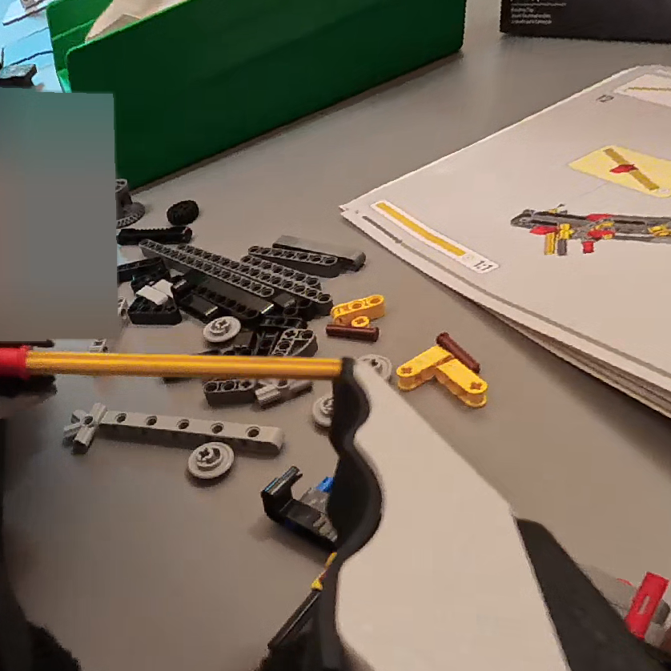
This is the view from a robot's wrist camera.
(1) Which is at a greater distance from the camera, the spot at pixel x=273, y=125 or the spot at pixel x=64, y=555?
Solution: the spot at pixel x=273, y=125
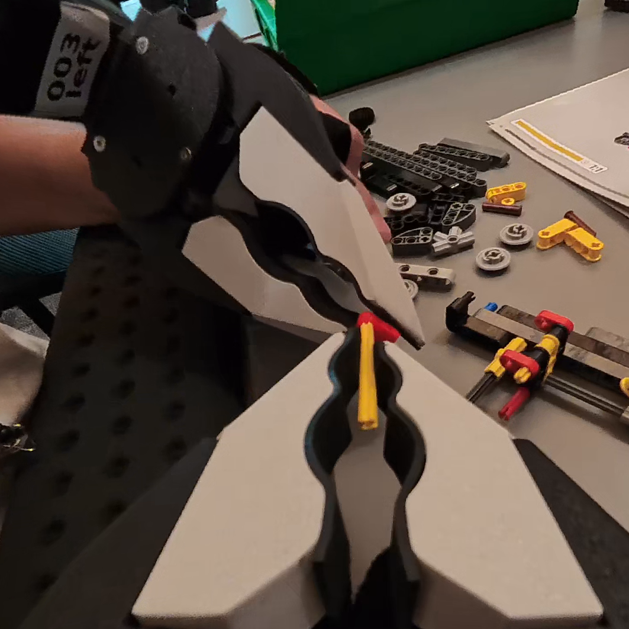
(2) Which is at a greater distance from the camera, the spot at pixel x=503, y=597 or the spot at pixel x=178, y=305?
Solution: the spot at pixel x=178, y=305
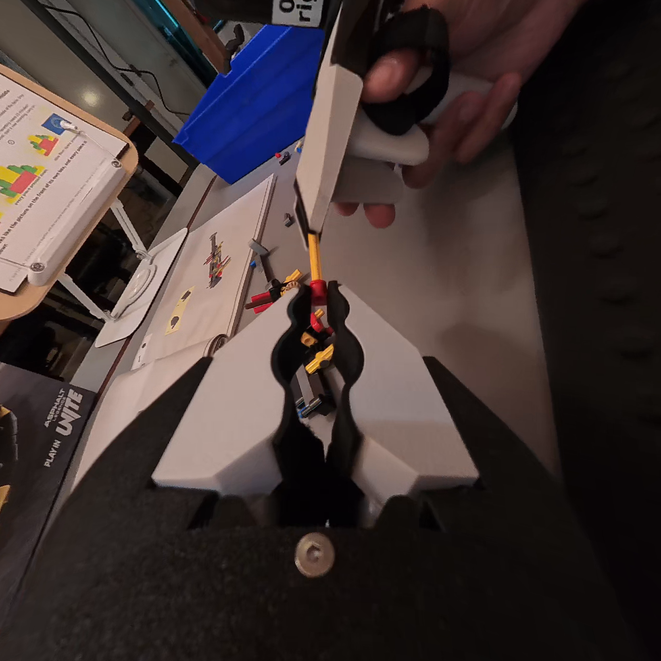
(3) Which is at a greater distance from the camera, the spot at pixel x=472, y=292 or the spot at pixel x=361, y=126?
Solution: the spot at pixel x=472, y=292
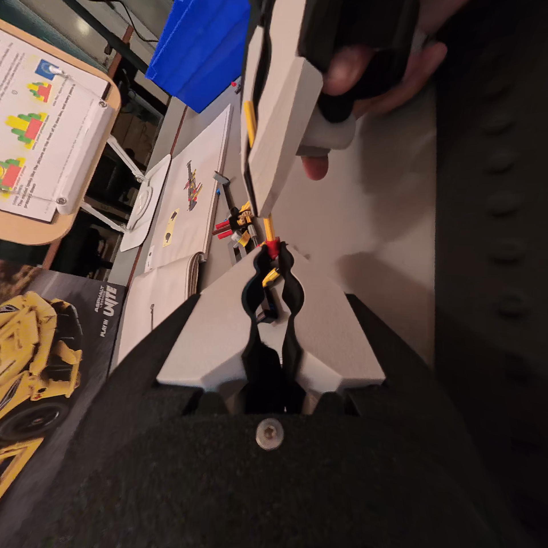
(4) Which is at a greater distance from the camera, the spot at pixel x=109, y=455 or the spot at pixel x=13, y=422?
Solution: the spot at pixel x=13, y=422
